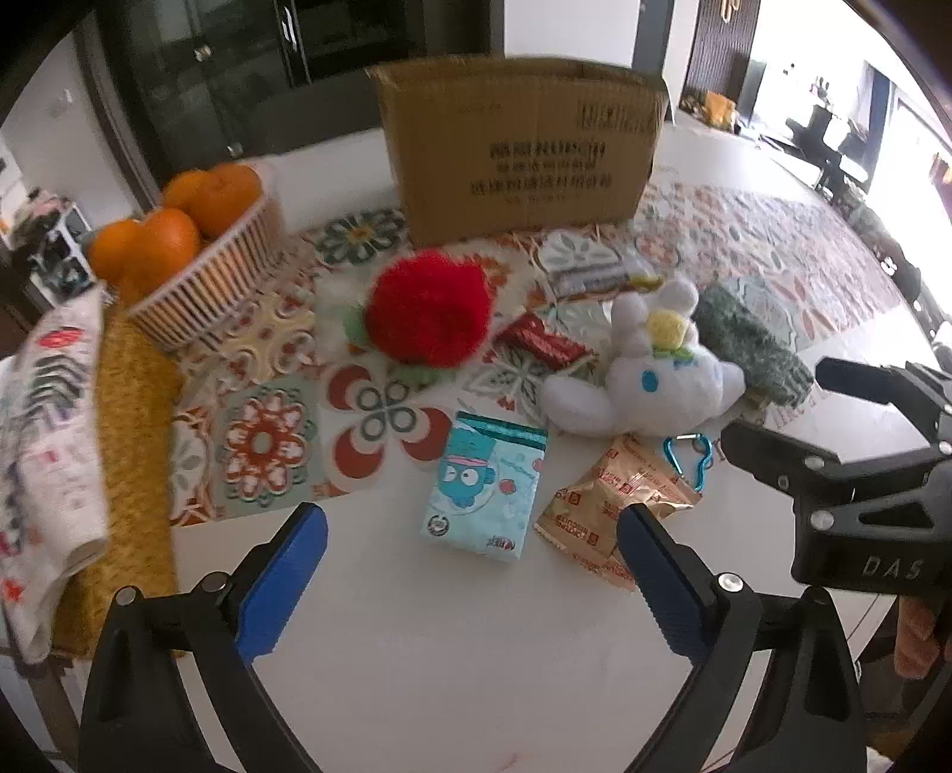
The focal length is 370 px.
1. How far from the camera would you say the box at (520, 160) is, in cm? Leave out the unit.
24.1
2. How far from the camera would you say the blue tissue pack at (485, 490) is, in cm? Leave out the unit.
17.9
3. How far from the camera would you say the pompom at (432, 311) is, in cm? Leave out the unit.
19.6
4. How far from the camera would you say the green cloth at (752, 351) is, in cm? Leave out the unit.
22.2
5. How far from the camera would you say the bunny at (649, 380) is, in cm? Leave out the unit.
18.5
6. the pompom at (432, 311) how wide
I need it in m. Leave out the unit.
0.078
